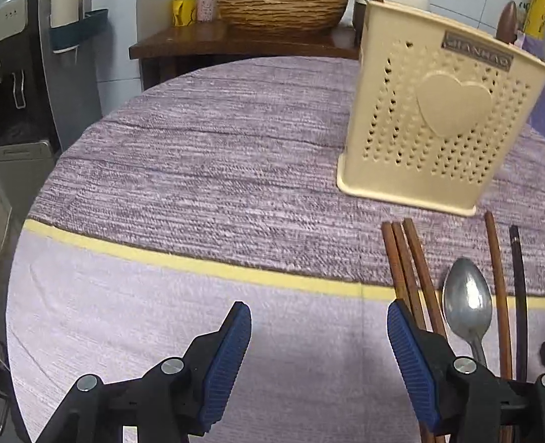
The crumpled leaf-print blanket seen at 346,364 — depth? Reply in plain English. No crumpled leaf-print blanket in view, so I can't say.
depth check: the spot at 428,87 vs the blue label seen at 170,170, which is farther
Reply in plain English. I can't see the blue label here.
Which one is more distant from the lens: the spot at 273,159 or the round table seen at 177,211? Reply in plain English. Comparing the spot at 273,159 with the round table seen at 177,211, the object at greater depth is the spot at 273,159.
